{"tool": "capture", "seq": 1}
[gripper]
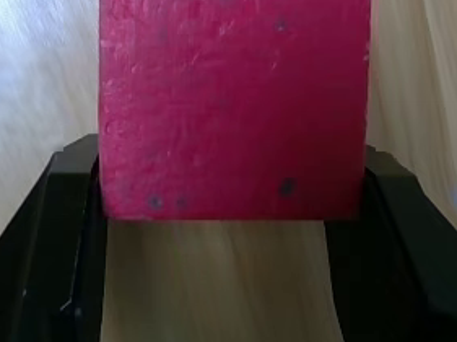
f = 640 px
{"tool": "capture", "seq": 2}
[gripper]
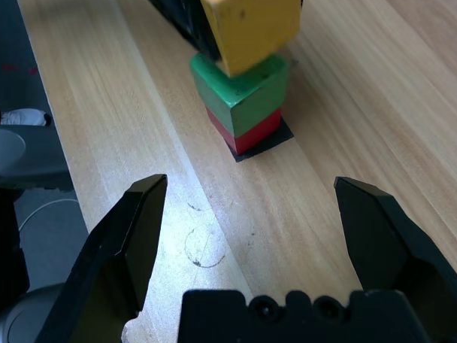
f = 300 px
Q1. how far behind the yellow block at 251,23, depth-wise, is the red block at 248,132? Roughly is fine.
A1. 84 millimeters

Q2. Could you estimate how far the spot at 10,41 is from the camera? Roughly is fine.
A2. 1295 millimeters

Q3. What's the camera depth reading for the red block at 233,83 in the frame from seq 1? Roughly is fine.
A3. 96 millimeters

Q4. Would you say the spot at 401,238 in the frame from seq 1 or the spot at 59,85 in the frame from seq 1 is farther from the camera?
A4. The spot at 59,85 in the frame from seq 1

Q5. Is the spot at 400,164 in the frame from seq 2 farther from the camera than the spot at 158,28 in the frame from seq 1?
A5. Yep

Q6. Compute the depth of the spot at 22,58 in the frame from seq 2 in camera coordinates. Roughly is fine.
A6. 1254 millimeters

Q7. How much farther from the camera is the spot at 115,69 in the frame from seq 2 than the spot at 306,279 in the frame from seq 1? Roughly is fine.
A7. 125 millimeters

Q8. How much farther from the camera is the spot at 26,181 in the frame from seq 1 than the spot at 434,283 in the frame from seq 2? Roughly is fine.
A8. 57 millimeters

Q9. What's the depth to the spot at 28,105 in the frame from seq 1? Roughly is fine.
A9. 131 millimeters

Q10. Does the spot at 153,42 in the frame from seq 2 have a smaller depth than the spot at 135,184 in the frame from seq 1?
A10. Nope

